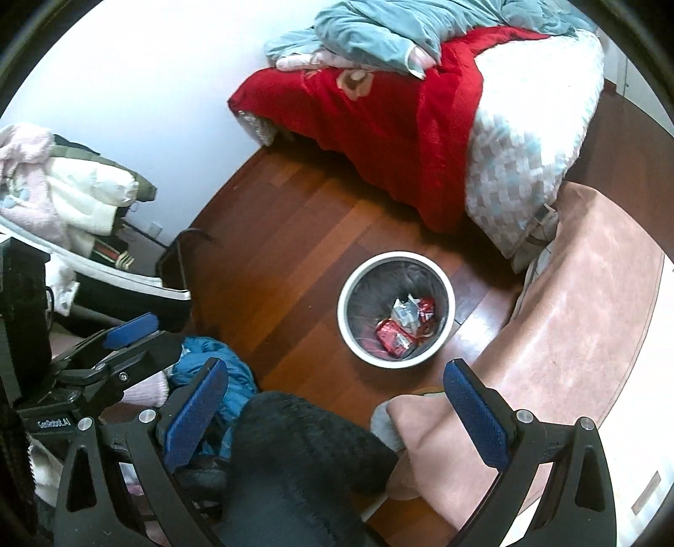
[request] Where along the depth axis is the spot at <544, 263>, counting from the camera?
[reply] 409 millimeters.
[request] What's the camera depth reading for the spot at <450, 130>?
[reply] 424 millimeters.
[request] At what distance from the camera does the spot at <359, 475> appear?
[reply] 346 millimeters.
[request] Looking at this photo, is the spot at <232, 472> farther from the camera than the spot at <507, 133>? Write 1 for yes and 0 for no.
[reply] 0
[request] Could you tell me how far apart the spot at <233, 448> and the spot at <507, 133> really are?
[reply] 700 millimeters.
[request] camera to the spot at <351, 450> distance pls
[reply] 353 millimeters.
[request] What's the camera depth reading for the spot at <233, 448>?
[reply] 311 millimeters.
